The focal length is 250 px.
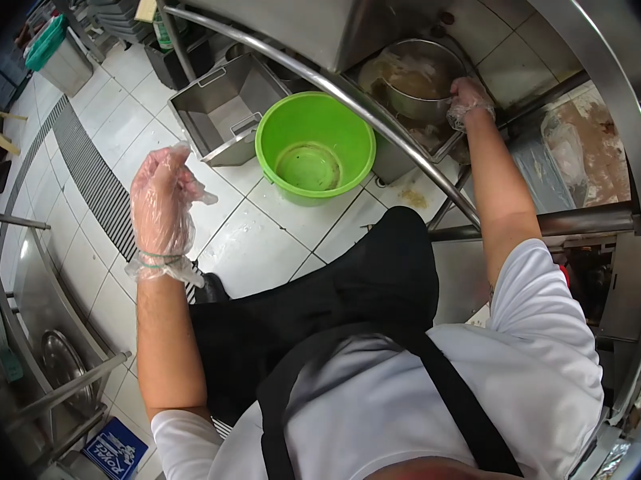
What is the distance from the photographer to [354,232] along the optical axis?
2.826 feet

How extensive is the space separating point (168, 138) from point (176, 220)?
83.4cm

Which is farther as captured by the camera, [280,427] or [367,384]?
[367,384]

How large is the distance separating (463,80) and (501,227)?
1.052 feet

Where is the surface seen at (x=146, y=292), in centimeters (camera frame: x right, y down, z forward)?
(-19.2, 5.7, 21.7)

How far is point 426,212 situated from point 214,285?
83.6cm

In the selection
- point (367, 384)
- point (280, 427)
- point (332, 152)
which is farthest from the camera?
point (332, 152)

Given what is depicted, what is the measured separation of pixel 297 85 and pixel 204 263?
0.709 m

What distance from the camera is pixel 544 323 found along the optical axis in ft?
0.433

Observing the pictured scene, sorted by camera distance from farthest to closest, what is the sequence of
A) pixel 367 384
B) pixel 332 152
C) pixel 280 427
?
1. pixel 332 152
2. pixel 367 384
3. pixel 280 427

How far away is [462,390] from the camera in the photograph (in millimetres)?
148

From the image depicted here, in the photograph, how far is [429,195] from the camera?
36.50 inches

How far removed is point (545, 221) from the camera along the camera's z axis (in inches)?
10.56

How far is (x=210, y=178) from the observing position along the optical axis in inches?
31.73

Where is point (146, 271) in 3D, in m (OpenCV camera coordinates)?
(-0.188, 0.033, 0.215)

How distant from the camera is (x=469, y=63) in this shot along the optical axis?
608 mm

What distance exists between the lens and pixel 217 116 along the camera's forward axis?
0.822m

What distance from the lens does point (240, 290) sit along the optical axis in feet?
2.657

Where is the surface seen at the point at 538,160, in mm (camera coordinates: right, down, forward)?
(664, -248, 501)

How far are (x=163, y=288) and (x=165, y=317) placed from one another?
35 millimetres

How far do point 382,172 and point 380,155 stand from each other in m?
0.063

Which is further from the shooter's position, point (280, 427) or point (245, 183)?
point (245, 183)
